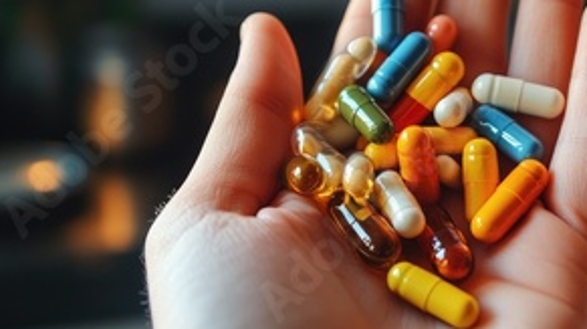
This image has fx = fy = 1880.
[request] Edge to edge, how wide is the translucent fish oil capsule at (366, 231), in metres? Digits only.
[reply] 0.009
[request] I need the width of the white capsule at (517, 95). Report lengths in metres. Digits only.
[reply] 0.007
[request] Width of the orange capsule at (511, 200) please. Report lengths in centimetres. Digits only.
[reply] 0.7
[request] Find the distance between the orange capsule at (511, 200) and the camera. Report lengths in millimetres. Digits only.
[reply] 383
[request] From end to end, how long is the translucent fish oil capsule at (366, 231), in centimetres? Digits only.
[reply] 1.9
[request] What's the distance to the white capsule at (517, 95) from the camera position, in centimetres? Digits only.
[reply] 41.0
